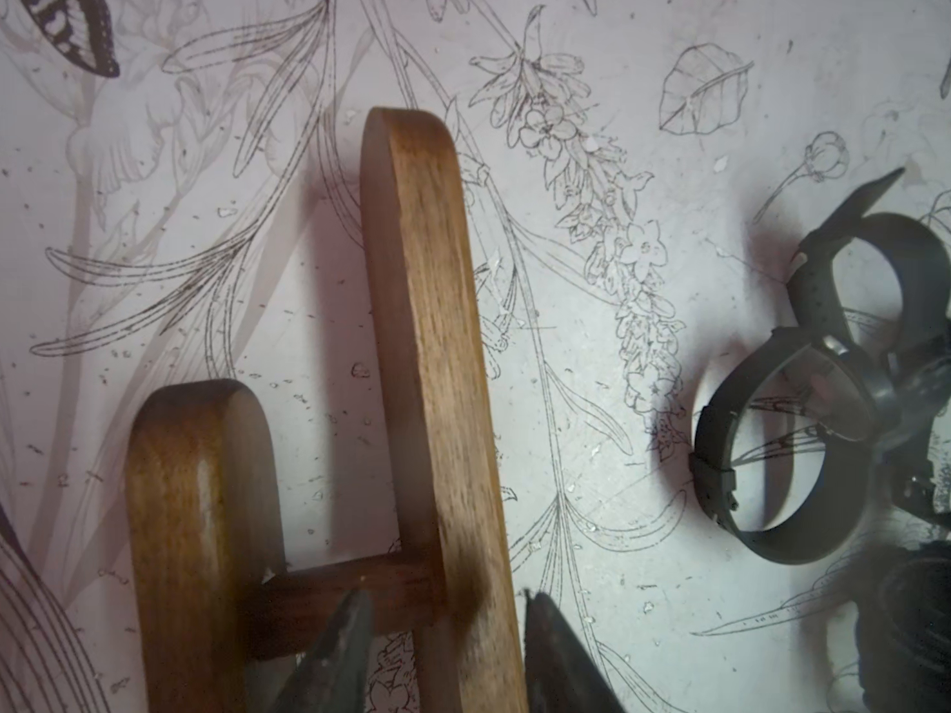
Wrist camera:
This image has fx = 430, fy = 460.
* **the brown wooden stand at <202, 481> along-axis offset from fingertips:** 1.9 cm
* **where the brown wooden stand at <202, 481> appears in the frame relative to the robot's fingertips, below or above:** above
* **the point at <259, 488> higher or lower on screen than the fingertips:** higher
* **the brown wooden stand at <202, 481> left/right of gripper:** left
